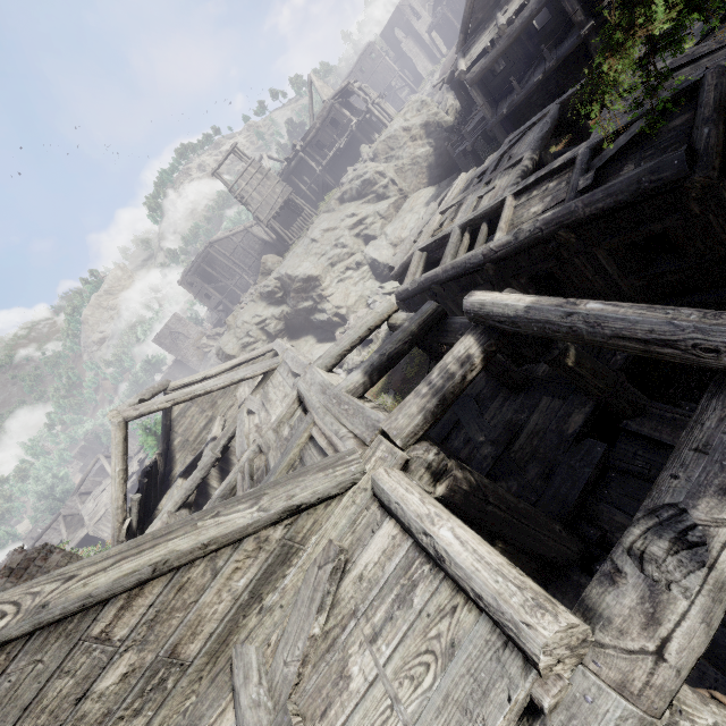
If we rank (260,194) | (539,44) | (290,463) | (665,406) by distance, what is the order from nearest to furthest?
(665,406), (290,463), (539,44), (260,194)

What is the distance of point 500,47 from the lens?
1659 cm

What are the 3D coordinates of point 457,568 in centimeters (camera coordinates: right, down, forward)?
(72, 156, 274)

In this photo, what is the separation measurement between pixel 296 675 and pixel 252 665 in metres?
0.65

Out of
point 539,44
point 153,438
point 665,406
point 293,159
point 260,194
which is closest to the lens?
point 665,406

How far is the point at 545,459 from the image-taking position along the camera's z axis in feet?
19.4

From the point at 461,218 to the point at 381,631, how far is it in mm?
12188

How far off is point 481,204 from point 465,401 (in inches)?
284

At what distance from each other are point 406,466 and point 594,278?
717 cm

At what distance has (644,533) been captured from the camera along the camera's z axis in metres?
2.46

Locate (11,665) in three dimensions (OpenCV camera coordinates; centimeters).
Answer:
(-305, 262, 315)

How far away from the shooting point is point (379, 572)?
3314 millimetres

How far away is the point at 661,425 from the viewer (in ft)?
15.5

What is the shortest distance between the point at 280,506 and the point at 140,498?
11.0 metres

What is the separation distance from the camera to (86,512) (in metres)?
36.2

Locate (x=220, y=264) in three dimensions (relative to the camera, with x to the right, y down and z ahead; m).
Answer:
(-19.85, -13.68, 50.62)

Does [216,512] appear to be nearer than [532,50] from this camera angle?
Yes

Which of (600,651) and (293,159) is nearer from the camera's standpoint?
(600,651)

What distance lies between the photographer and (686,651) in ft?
7.00

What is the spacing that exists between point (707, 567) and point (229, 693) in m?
4.25

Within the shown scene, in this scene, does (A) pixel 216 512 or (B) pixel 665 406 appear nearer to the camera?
(A) pixel 216 512

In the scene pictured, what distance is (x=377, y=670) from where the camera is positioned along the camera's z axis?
2.82 metres

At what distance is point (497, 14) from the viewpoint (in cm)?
1691
